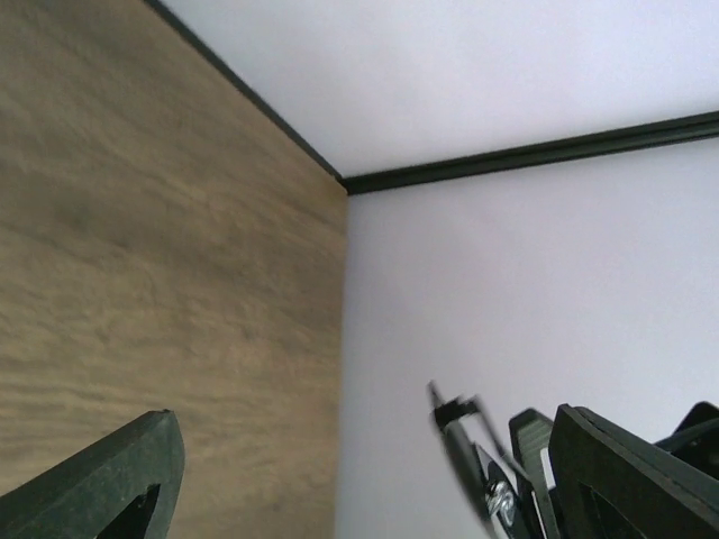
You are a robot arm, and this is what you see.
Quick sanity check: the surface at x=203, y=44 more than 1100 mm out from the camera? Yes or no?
no
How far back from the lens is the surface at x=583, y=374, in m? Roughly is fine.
0.64
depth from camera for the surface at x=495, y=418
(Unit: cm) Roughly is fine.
67
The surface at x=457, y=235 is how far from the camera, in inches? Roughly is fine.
30
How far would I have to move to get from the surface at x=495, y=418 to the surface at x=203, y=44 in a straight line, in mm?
651
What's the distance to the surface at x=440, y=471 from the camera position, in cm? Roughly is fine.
69
